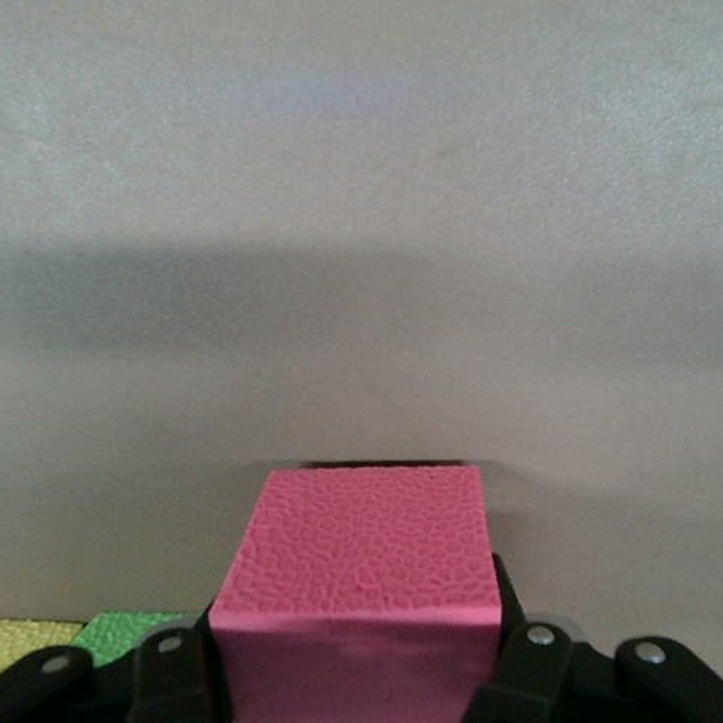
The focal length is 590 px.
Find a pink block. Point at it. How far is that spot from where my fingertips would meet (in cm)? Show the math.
Where the fingertips would meet: pixel (371, 576), depth ≈ 16.4 cm
Pink block: pixel (354, 613), depth ≈ 11.4 cm
Forward = object depth - fingertip depth = 11.4 - 16.4 = -5.0 cm
Right of the fingertips ≈ 0.0 cm
Down from the fingertips ≈ -1.1 cm
Distance = sqrt(forward^2 + right^2 + down^2) = sqrt((-5.0)^2 + 0.0^2 + (-1.1)^2) = 5.1 cm
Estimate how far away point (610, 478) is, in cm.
17.6
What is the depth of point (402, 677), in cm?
11.8
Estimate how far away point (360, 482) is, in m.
0.162
